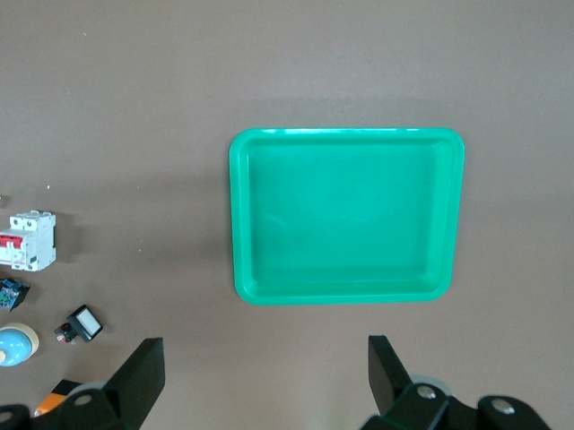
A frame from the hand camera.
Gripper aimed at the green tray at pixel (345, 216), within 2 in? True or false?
false
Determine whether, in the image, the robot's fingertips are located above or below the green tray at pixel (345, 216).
below
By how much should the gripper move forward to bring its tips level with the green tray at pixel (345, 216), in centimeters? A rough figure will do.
37 cm
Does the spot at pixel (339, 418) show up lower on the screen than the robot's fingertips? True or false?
true
